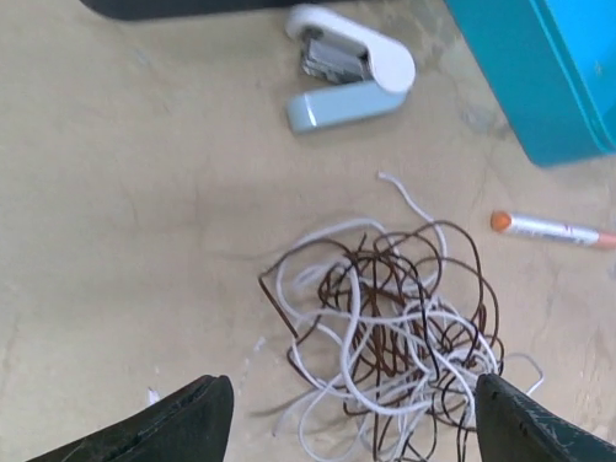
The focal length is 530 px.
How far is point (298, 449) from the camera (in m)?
0.277
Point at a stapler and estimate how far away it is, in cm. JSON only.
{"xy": [354, 58], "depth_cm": 26.1}
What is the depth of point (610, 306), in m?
0.403
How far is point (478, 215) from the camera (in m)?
0.333
